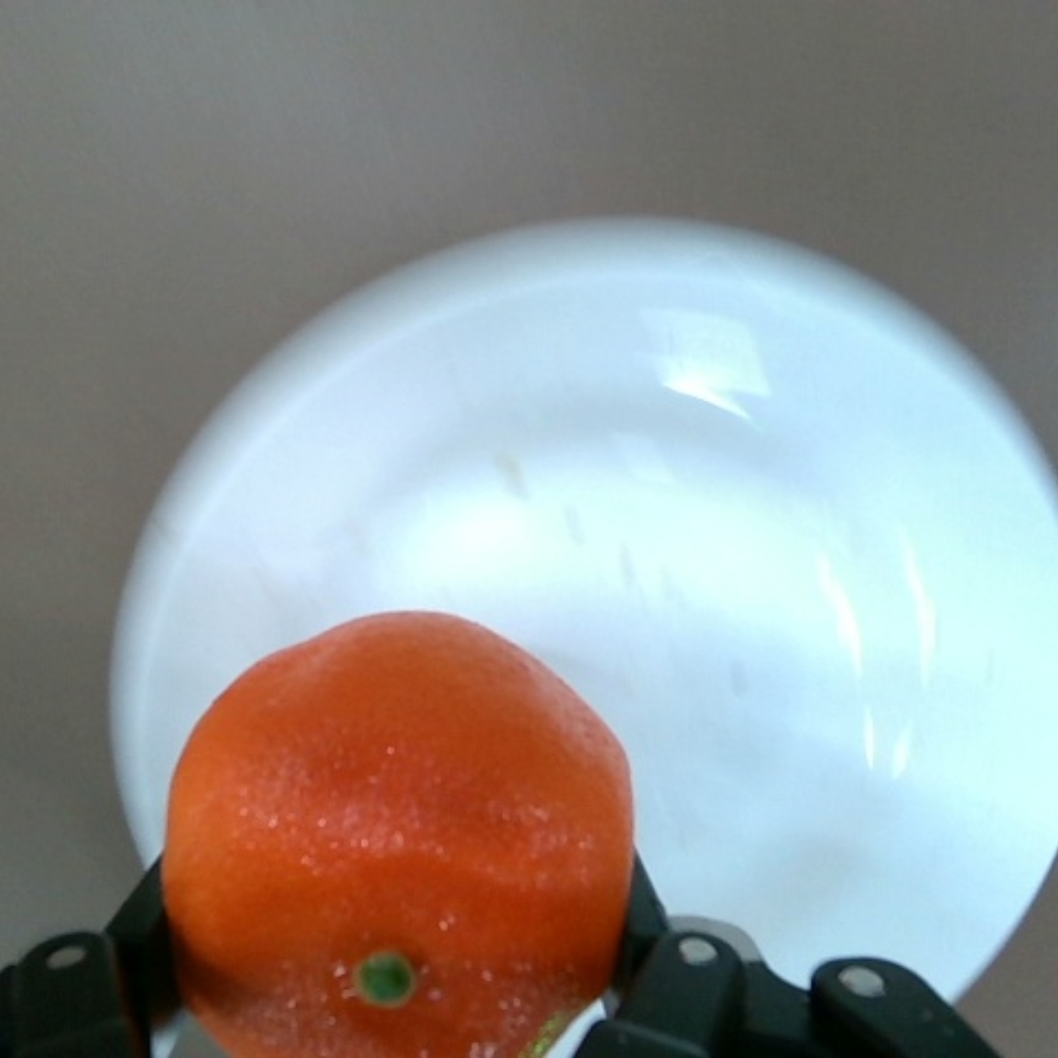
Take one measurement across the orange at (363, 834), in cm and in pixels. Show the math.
Real size ≈ 6.7 cm
Edges: (168, 834), (631, 834)
Apparent size = 631 - 168 = 463 px
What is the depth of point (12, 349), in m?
0.21
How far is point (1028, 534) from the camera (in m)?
0.21
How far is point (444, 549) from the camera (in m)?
0.22
